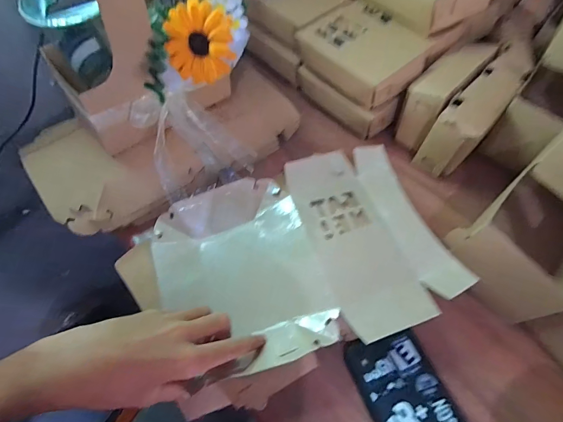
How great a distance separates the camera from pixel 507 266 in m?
0.305

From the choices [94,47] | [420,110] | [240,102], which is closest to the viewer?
[94,47]

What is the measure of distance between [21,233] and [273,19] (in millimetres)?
539

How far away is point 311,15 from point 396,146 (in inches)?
8.86

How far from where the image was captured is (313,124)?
19.57 inches

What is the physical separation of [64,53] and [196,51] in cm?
13.8

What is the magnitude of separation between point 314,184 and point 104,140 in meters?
0.245

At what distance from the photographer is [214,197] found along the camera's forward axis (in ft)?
1.261

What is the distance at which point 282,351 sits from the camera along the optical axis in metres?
0.293

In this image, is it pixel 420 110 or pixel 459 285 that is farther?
pixel 420 110

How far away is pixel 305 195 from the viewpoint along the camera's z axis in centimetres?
38.6

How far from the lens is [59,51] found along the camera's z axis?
33.7 centimetres

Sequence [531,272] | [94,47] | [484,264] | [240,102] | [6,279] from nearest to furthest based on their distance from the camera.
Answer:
1. [531,272]
2. [484,264]
3. [94,47]
4. [240,102]
5. [6,279]

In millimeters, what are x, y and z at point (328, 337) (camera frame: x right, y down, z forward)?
(43, 117, 303)

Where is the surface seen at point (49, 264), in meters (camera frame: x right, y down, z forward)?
(-0.463, 0.106, 0.651)

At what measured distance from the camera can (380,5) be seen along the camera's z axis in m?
0.470

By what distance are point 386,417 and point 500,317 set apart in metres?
0.160

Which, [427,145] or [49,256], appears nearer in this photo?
[427,145]

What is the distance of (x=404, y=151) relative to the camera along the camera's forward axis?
1.552 ft

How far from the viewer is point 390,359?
320mm

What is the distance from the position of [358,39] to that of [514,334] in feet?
1.293

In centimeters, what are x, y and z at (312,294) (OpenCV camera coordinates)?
(3.2, 8.7, 34.0)

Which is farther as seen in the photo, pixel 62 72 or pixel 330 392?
pixel 62 72
